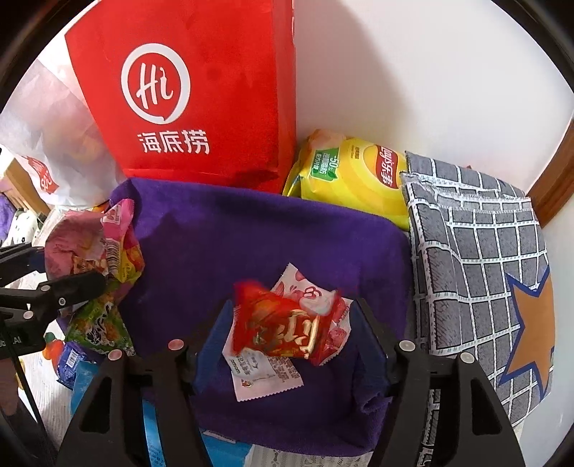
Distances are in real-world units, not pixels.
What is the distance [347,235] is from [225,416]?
7.62 inches

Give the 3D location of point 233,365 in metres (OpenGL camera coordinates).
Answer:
(-0.042, -0.088, -0.141)

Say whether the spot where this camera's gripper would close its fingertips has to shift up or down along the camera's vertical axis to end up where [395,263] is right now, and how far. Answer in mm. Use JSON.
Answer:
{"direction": "up", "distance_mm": 20}

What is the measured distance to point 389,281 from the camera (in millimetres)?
171

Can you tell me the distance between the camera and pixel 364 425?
0.111 meters

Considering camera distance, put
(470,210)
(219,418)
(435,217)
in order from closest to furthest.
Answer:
(219,418)
(435,217)
(470,210)

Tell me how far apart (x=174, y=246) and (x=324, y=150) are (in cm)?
19.4

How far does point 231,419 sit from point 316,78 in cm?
34.7

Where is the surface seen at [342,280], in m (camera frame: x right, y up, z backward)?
(0.045, -0.032, -0.193)

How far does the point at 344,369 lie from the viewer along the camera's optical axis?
0.503 feet

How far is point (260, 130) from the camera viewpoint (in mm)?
158

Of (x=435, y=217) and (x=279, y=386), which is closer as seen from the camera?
(x=279, y=386)

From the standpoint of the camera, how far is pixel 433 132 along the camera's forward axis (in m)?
0.225

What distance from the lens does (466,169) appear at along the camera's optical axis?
0.205m

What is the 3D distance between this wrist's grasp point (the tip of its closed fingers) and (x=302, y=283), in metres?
0.053

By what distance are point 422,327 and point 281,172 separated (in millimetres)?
200

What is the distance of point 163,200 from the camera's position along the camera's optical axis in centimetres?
23.4

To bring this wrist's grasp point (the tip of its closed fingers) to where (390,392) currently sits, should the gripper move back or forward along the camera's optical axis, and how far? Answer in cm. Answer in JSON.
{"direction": "back", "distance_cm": 6.9}

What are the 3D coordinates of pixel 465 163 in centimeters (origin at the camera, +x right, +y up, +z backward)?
(26.9, 12.6, -24.6)

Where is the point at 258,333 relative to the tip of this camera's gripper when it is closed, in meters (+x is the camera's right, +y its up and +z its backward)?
(-0.024, -0.025, -0.014)

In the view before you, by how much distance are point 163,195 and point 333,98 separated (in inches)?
9.37

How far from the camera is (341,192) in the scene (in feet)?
0.704

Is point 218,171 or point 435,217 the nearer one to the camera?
point 435,217

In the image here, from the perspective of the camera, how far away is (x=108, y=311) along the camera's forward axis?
5.18 inches

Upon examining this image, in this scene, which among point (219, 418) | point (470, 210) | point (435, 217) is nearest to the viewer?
point (219, 418)

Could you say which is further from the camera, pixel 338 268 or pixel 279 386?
pixel 338 268

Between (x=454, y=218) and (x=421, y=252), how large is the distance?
0.092 m
